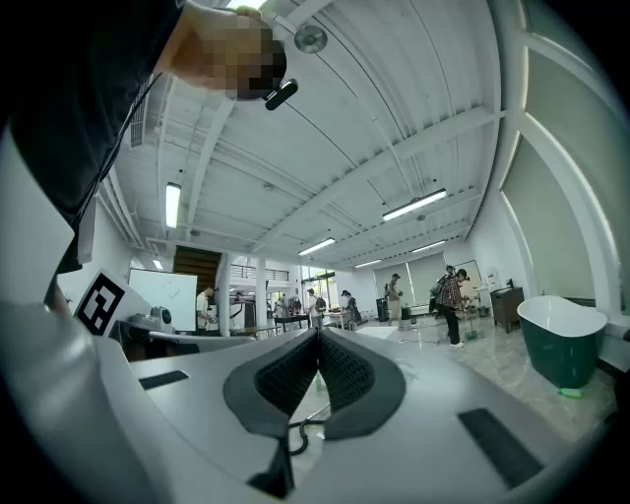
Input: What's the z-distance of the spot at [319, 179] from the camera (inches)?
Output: roughly 83.7 inches
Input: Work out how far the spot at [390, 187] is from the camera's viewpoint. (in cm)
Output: roughly 231.1 centimetres
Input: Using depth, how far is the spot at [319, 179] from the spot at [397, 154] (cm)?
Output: roughly 114.3 centimetres
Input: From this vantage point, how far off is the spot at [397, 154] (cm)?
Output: roughly 151.3 centimetres
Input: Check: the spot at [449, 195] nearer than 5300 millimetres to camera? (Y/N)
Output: Y
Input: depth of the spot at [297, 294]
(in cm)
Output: roughly 512.1 centimetres
